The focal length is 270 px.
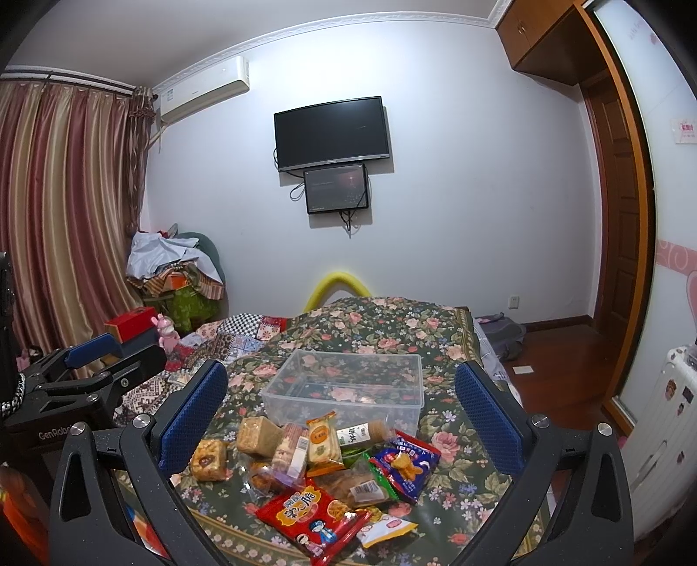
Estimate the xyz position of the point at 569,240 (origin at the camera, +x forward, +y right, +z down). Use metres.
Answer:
(1.463, 1.730, -0.370)

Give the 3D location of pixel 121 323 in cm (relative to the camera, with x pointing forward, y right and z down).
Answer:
(94.4, -102.0, 16.0)

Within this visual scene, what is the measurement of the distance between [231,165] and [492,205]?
1.85m

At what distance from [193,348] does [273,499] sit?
1.05 meters

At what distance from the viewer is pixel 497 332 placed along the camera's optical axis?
1438mm

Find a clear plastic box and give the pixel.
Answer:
(349, 385)

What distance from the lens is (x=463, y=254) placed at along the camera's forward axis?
1.65 m

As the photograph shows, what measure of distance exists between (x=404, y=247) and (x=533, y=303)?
3.650 feet

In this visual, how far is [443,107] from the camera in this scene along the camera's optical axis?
54.42 inches

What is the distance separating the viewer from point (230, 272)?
6.336 ft

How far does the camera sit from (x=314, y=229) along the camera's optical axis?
1.76m

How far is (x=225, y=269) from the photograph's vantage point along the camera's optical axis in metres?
1.93

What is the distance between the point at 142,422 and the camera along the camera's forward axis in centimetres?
6.1

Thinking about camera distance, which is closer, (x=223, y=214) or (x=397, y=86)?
(x=397, y=86)

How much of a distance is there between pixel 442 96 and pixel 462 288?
4.379ft

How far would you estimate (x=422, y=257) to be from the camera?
5.589ft

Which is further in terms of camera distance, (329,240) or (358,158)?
(329,240)

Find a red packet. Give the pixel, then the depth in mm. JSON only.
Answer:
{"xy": [312, 516], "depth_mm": 221}

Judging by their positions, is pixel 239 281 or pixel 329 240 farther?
pixel 239 281
